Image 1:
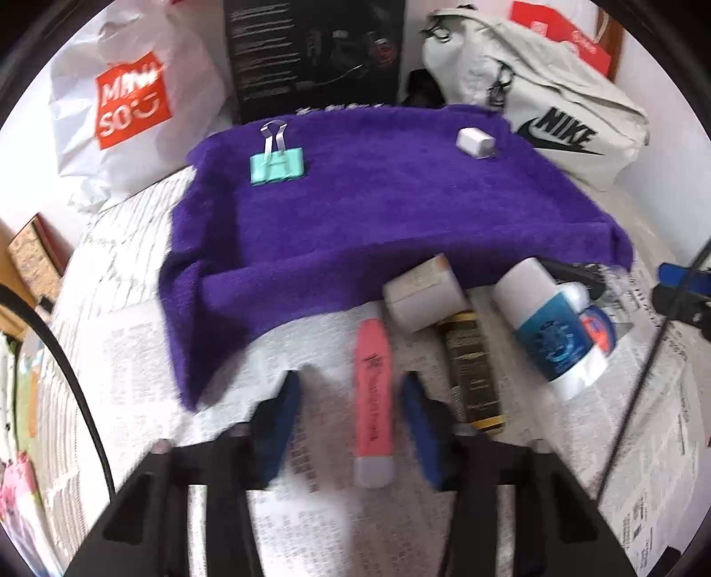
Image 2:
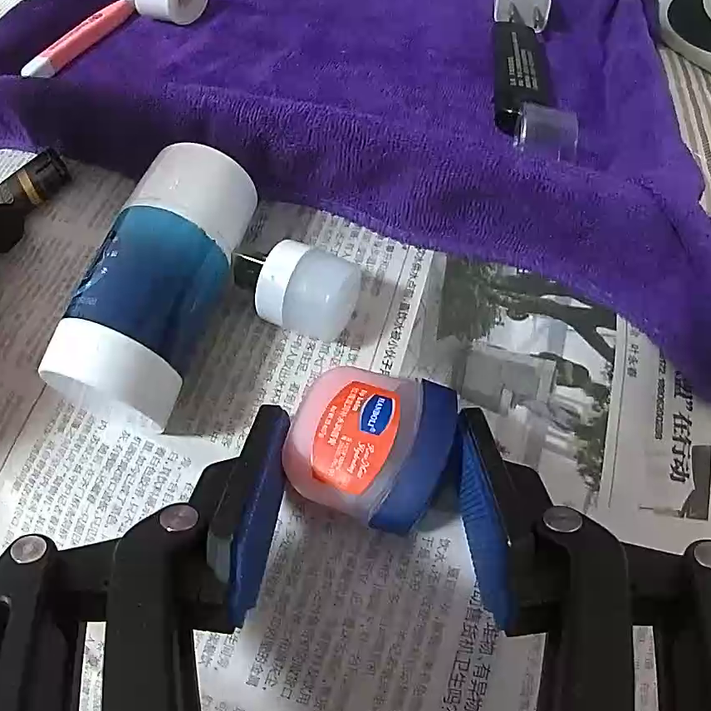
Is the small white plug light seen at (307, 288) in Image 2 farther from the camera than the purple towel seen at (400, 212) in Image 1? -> No
